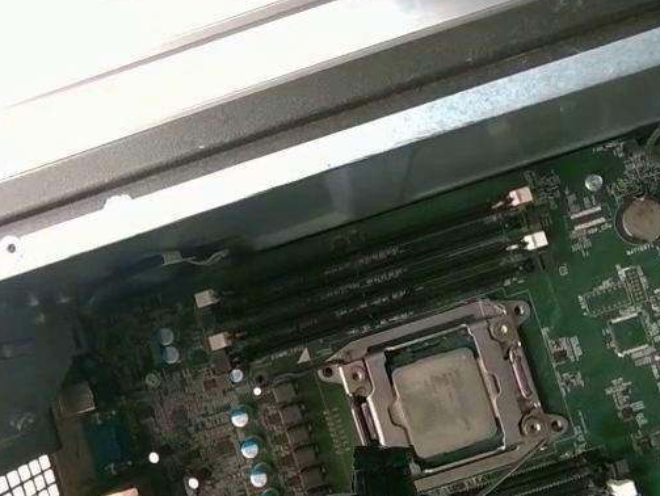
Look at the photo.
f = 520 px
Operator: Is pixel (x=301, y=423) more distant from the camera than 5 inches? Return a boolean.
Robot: true
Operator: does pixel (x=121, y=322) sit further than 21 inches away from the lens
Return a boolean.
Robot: false
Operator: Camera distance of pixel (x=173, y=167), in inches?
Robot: 4.0 inches
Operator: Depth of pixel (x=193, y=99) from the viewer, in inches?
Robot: 11.2 inches
